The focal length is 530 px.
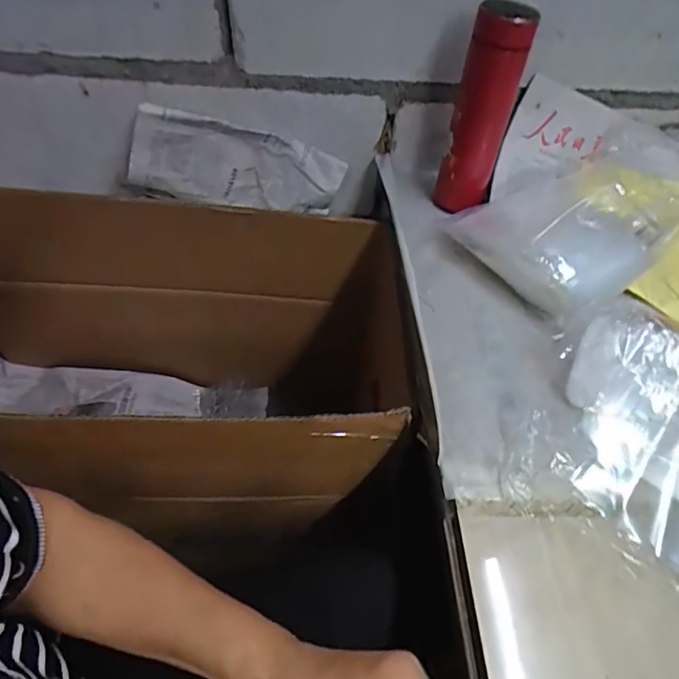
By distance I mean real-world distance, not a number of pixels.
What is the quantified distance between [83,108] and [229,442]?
43.6 centimetres

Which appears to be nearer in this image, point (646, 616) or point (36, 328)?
point (646, 616)

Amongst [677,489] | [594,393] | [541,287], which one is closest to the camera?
[677,489]

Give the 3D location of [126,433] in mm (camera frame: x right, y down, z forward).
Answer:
(-191, 84, 476)

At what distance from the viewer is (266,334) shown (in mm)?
871

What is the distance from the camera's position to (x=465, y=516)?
0.419 m

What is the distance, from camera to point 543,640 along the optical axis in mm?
359

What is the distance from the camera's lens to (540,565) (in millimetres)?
392

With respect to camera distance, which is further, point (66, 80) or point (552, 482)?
point (66, 80)

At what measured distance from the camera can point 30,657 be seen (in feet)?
0.970

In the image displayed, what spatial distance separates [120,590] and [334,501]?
30.3cm

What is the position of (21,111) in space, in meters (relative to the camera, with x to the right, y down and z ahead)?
(-0.371, -0.265, 0.627)

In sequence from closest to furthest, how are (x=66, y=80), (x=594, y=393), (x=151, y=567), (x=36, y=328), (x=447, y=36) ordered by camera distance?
1. (x=151, y=567)
2. (x=594, y=393)
3. (x=66, y=80)
4. (x=447, y=36)
5. (x=36, y=328)

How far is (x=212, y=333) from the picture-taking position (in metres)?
0.850

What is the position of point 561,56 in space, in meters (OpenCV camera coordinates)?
(0.293, -0.373, 0.696)

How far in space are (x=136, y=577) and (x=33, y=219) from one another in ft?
1.579

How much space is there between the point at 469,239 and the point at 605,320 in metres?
0.176

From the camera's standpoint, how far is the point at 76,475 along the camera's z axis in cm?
52.3

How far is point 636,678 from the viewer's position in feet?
1.126

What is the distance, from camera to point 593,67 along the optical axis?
0.710 metres

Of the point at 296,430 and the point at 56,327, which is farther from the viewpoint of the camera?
the point at 56,327

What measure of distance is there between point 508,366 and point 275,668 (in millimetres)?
345

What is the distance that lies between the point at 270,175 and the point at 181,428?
0.416m
